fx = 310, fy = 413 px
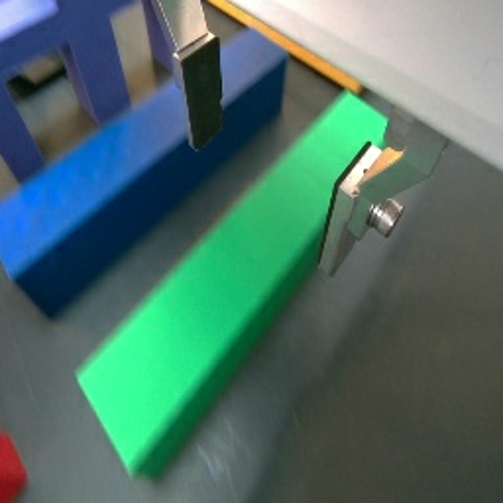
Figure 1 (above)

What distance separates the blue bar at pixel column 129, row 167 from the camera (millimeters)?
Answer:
169
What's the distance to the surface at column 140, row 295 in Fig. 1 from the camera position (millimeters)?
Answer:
179
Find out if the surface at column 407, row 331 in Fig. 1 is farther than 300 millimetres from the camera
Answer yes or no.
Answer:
No.
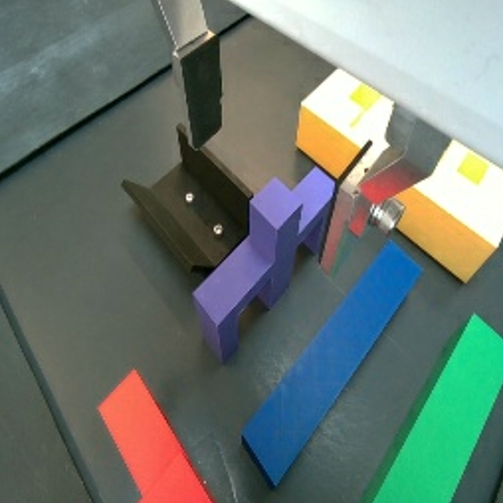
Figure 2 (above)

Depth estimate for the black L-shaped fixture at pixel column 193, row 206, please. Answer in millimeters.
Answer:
364
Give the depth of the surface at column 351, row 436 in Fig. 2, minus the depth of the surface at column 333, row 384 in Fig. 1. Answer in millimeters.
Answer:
121
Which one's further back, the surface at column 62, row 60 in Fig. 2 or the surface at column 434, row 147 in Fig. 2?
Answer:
surface at column 62, row 60 in Fig. 2
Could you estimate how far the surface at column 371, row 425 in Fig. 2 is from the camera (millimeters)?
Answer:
270
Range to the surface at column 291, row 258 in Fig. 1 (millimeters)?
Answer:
149
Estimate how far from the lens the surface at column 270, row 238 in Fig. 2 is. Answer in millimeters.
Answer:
245
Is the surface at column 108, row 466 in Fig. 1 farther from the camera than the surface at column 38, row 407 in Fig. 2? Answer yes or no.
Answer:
No.
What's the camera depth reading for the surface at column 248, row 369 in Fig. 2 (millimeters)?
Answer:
289
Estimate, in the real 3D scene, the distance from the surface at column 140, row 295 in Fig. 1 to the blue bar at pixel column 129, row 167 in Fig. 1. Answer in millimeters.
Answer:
55
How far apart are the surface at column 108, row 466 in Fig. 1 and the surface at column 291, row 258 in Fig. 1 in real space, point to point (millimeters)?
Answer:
113
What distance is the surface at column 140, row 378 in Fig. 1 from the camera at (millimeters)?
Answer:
123
